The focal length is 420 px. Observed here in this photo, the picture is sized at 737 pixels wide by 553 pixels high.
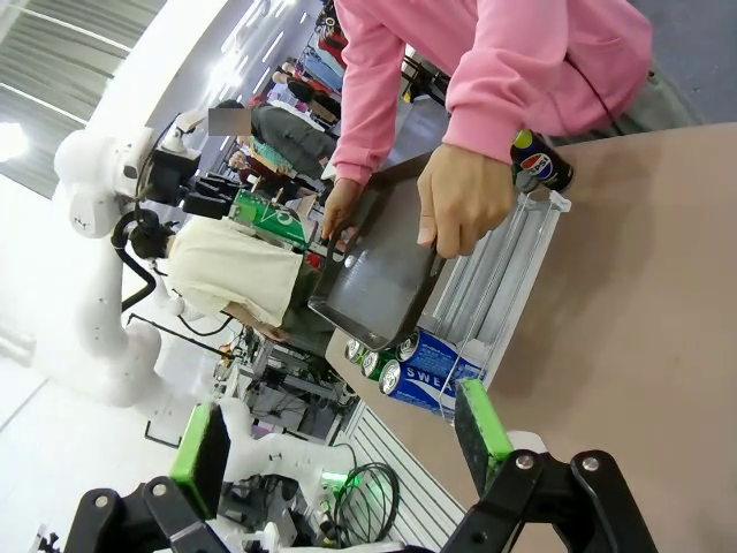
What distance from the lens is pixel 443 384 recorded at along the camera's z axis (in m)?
0.570

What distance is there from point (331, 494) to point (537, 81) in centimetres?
105.1

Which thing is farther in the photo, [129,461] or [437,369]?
[129,461]

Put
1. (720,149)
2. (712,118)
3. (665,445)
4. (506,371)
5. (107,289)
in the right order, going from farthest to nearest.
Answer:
(712,118) > (107,289) > (506,371) > (720,149) > (665,445)

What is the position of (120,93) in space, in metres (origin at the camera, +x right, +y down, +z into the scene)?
(-2.813, -2.179, 3.788)

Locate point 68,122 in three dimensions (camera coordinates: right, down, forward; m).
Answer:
(-3.442, -1.878, 3.643)

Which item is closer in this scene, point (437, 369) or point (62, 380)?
point (437, 369)

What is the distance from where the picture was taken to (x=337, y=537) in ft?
2.985

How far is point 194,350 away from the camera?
3205 millimetres

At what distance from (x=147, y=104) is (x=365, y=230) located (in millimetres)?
4450

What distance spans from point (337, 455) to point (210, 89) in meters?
5.141

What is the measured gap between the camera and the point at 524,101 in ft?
1.249

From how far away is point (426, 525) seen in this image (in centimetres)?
75.1

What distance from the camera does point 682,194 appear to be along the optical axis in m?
0.405

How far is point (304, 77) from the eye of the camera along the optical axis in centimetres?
501.1

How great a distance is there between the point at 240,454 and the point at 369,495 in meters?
0.335

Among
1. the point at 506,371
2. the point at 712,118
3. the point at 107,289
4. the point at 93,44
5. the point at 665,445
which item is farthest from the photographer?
the point at 93,44

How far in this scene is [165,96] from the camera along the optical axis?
4043mm

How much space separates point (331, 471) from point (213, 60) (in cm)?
523.9

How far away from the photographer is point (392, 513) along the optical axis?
2.809ft

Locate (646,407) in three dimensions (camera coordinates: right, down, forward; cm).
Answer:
(29.1, 12.6, 36.0)

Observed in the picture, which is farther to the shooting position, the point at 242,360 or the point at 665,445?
the point at 242,360

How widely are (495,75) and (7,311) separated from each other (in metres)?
5.118
